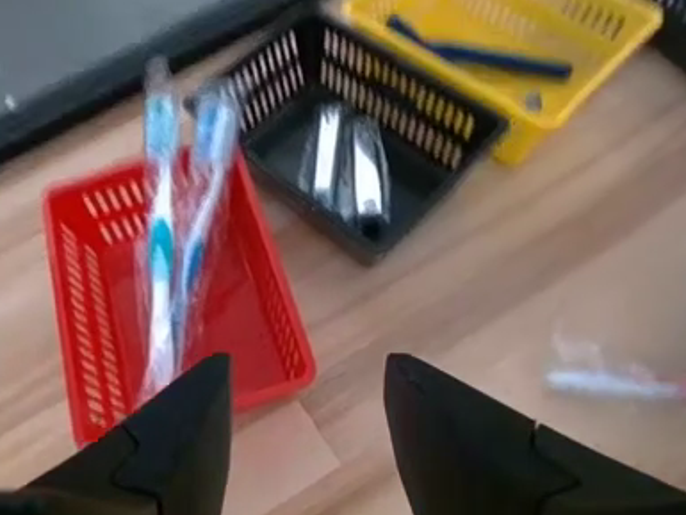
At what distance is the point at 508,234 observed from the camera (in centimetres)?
36.0

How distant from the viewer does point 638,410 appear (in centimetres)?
31.2

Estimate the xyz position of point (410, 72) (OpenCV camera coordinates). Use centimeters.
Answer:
(3.8, -10.8, 35.2)

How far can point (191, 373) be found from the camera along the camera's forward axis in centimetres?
9.2

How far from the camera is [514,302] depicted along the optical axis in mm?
339

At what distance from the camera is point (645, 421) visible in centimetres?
30.9

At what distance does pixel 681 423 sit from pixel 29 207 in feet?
1.307

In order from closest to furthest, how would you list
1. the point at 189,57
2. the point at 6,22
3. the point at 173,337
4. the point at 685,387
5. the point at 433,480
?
the point at 433,480 → the point at 173,337 → the point at 685,387 → the point at 189,57 → the point at 6,22

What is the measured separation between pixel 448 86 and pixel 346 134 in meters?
0.071

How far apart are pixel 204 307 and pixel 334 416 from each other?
0.097 metres

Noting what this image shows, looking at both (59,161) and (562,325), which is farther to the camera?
(59,161)

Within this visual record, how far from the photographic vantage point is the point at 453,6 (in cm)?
44.0

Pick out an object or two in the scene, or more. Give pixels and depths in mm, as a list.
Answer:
- red bin (166, 296): 289 mm
- dark razor (498, 57): 406 mm

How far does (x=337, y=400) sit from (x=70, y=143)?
258 mm

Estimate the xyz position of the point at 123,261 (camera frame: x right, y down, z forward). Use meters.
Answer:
(-0.136, 0.002, 0.343)

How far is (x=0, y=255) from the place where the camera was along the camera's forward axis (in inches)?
13.58

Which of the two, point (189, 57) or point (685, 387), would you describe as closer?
point (685, 387)

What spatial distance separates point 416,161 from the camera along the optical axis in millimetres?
380
